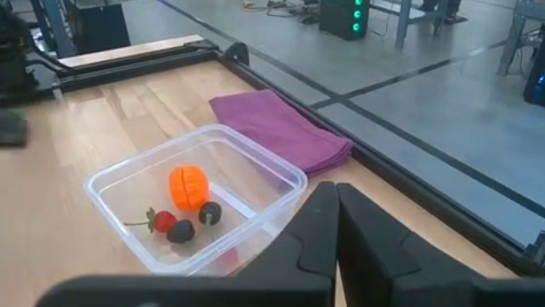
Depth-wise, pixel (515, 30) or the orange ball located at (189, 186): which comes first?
The orange ball located at (189, 186).

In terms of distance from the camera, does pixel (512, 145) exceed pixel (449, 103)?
No.

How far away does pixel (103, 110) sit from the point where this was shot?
Approximately 0.65 m.

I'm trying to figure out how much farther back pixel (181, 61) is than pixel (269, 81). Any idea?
Approximately 0.11 m.

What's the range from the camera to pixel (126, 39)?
Approximately 2.41 m.

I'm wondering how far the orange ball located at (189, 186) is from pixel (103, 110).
Approximately 0.32 m.

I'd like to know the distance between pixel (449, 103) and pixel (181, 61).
Approximately 2.17 m.

